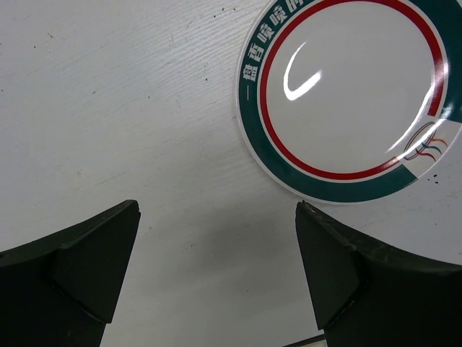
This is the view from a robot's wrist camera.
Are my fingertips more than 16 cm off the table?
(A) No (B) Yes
A
